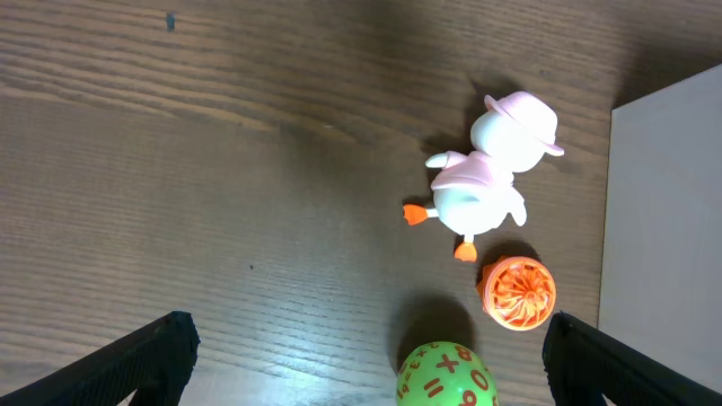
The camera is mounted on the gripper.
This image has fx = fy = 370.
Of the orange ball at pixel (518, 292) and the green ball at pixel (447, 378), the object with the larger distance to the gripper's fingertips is the orange ball.
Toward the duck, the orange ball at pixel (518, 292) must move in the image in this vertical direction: up.
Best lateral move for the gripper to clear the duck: left.
